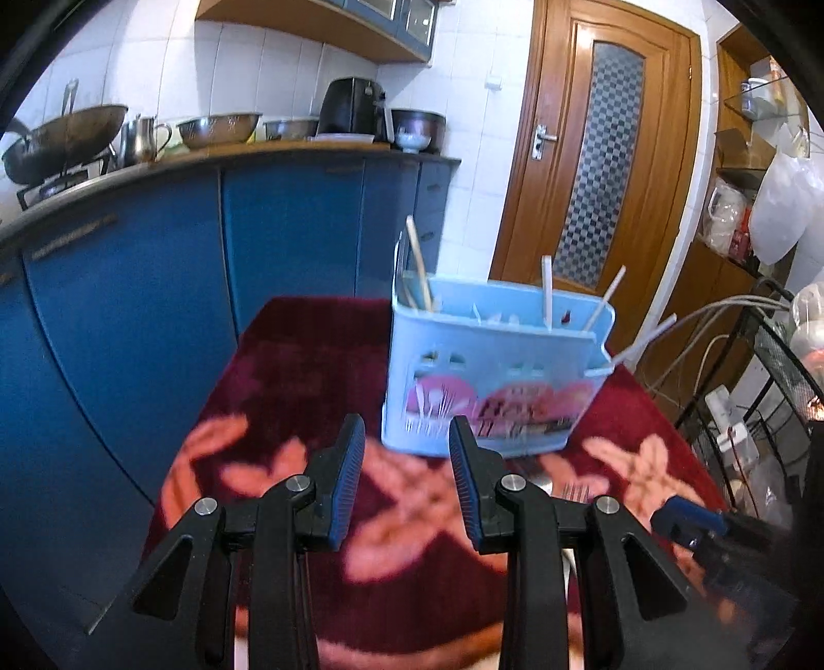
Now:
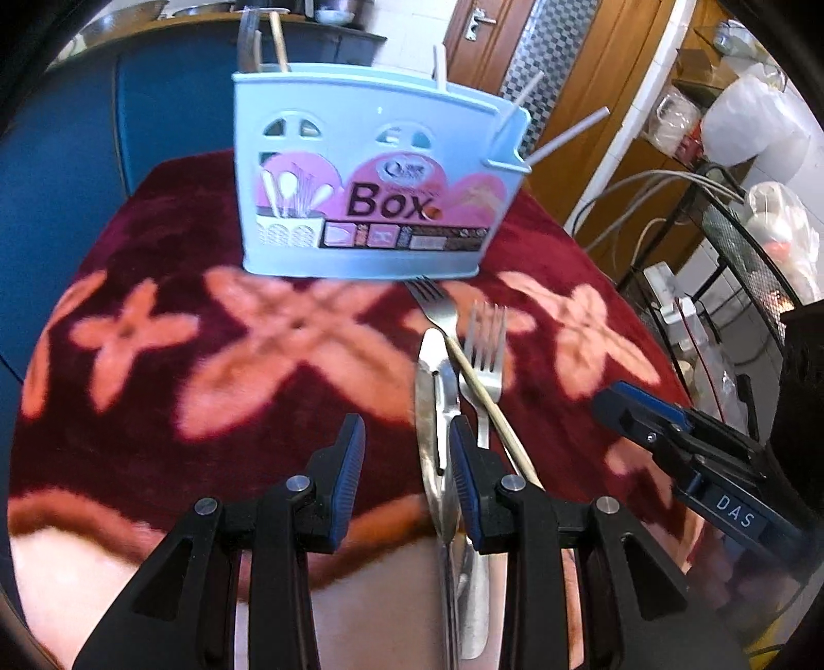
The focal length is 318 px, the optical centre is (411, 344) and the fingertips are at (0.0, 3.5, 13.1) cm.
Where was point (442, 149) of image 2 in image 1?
[552, 371]
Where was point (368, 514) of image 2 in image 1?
[484, 631]
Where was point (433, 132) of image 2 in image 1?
[548, 361]
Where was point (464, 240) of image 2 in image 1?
[560, 425]
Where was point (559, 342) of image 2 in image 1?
[626, 499]
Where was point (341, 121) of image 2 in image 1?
[482, 356]
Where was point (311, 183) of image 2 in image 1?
[453, 397]
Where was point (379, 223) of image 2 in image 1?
[500, 422]
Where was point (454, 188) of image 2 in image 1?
[557, 395]
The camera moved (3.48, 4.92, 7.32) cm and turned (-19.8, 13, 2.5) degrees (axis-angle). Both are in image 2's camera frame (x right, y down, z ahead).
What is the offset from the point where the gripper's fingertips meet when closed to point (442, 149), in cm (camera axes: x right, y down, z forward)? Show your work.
In image 1: (552, 371)
Lens distortion: too large to triangulate
Depth ≈ 15.6 cm
Right of the camera ≈ 1.7 cm
Down from the camera ≈ -11.1 cm
Offset = (right, down, depth) - fingertips = (1.7, -11.1, 15.6) - (0.0, 3.5, 13.1) = (1.7, -14.6, 2.5) cm
Between the fingers? no
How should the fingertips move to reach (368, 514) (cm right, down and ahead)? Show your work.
In image 1: (484, 631)
Lens distortion: too large to triangulate
Depth ≈ 12.4 cm
Right of the camera ≈ -1.9 cm
Down from the camera ≈ 7.5 cm
Offset = (right, down, depth) - fingertips = (-1.9, 7.5, 12.4) - (0.0, 3.5, 13.1) = (-1.9, 4.0, -0.7) cm
Between the fingers? no
